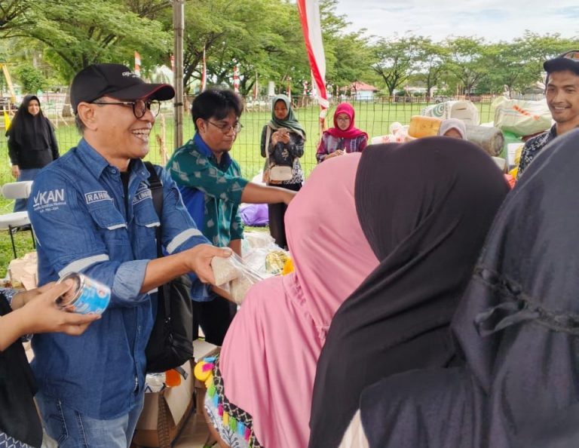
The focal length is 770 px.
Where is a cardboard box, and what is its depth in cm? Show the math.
Position in the image: (171, 406)
Edges: (144, 446), (212, 344)
Size in the image = sqrt((212 - 144)**2 + (446 - 344)**2) = 123 px
Actual size ~ 37.9 cm
Depth = focal length * actual size / size in the image = 770 * 37.9 / 123 = 237.3 cm
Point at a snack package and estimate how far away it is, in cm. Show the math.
Position in the image: (234, 276)
Edges: (213, 257), (249, 289)
Size in the image = sqrt((249 - 213)**2 + (289 - 257)**2) = 48 px
Actual size ~ 11.0 cm
Depth = focal length * actual size / size in the image = 770 * 11.0 / 48 = 176.5 cm
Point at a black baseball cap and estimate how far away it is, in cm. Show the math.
Position in the image: (114, 85)
Edges: (71, 84), (174, 90)
Size in the image = sqrt((174 - 71)**2 + (90 - 84)**2) = 103 px
Actual size ~ 24.2 cm
Depth = focal length * actual size / size in the image = 770 * 24.2 / 103 = 180.9 cm
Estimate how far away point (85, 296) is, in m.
1.538
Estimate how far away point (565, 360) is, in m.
1.162
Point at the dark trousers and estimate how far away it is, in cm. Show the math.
Position in the image: (280, 216)
Edges: (275, 243), (286, 184)
Size in the image = sqrt((286 - 275)**2 + (243 - 184)**2) = 60 px
Actual size ~ 33.9 cm
Depth = focal length * actual size / size in the image = 770 * 33.9 / 60 = 435.1 cm
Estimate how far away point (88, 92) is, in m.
1.803
